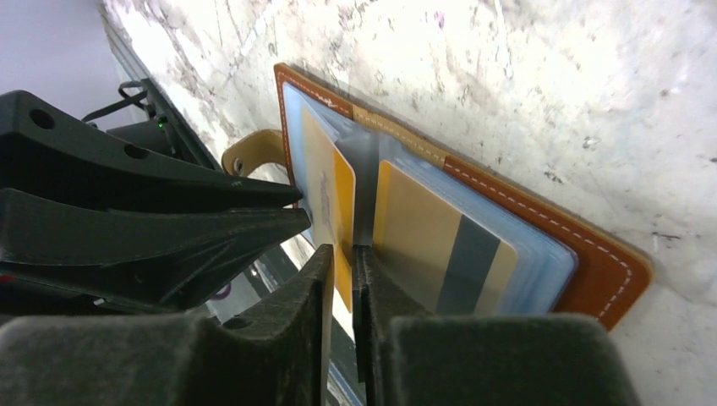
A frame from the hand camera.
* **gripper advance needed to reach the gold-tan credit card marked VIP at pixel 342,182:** 1.6 centimeters.
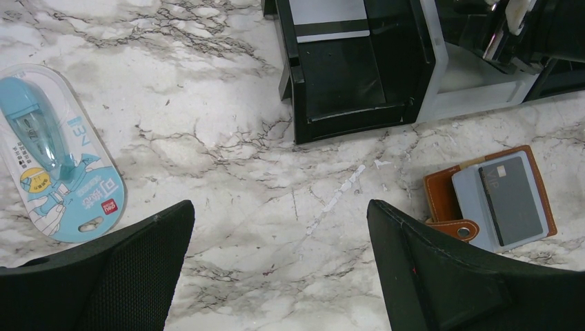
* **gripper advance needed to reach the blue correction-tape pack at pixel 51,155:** 9.1 centimeters.
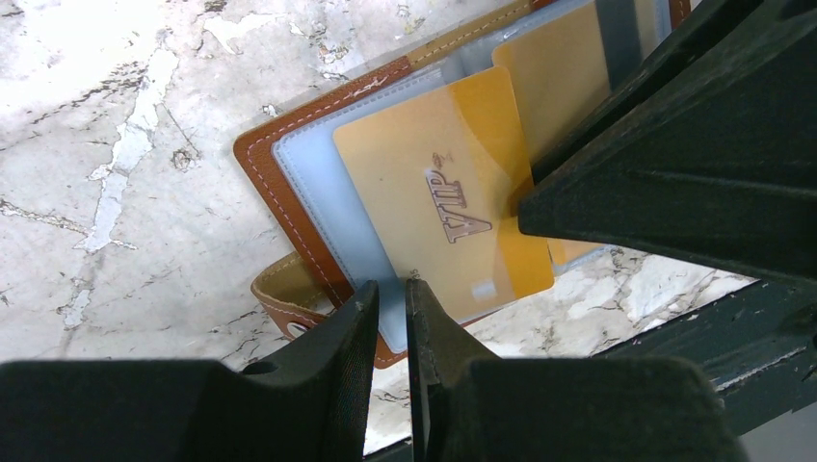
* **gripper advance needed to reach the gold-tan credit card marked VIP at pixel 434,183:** 1.7 centimeters.
